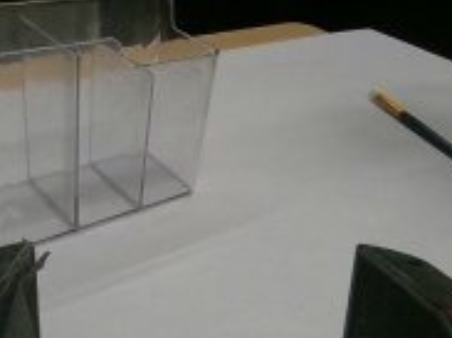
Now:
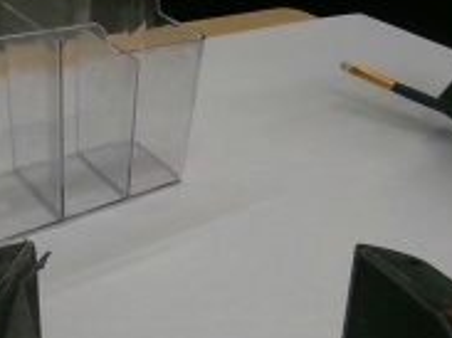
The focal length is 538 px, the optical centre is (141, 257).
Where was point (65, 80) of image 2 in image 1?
[81, 92]
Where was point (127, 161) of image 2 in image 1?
[140, 173]
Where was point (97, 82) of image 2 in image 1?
[112, 95]
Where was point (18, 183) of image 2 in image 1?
[33, 193]
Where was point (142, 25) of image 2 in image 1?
[155, 39]
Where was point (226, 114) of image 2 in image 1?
[236, 127]
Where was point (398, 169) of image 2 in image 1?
[408, 183]
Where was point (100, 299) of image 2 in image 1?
[111, 308]
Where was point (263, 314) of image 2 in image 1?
[273, 325]
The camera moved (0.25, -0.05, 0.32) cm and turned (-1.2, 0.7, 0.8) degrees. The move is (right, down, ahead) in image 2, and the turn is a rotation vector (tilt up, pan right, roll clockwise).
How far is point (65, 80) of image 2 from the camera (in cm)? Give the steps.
In image 1: (81, 92)
Lens distortion: small
Without the rotation = (81, 92) rotated by (1.2, -0.7, -0.8) degrees = (72, 80)
Disparity in x = 72 - 65 = 7 px, too small to triangulate
Depth by eye ≈ 23.3 cm
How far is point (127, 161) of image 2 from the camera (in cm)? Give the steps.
In image 1: (140, 173)
Lens distortion: small
Without the rotation = (140, 173) rotated by (1.2, -0.7, -0.8) degrees = (132, 161)
Disparity in x = 132 - 127 = 5 px, too small to triangulate
Depth by eye ≈ 28.6 cm
